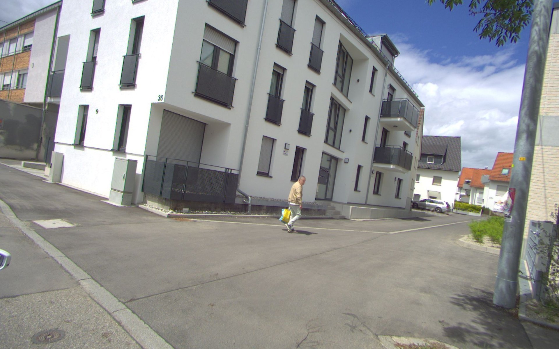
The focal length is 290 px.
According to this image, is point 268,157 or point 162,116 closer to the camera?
point 162,116

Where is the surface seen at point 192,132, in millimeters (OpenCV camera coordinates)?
(-3346, -1818, 10825)

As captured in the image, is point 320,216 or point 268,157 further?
point 320,216

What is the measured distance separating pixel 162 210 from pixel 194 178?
130 cm

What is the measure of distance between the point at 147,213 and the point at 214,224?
6.47 feet

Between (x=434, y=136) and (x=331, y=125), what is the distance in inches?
1505

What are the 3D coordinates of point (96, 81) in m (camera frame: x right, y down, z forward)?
(-7.05, -3.70, 11.01)

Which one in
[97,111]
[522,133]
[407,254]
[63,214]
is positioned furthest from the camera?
[97,111]

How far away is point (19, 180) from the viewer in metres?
11.0

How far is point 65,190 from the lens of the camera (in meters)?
10.4

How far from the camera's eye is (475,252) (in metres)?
9.41

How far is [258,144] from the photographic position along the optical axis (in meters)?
11.6

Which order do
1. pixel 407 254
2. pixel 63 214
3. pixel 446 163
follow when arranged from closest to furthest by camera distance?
pixel 63 214 < pixel 407 254 < pixel 446 163

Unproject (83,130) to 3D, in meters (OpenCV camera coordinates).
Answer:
(-8.04, -2.05, 11.71)

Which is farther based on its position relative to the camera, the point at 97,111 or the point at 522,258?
the point at 97,111

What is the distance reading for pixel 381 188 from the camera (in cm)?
2080

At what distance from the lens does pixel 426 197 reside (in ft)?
141

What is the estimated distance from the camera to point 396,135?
70.9 feet

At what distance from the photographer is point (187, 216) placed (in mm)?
8614

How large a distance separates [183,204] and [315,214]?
21.9 ft

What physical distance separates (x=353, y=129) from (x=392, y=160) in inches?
200

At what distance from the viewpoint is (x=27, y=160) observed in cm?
1822

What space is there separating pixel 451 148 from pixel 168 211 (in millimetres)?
46360
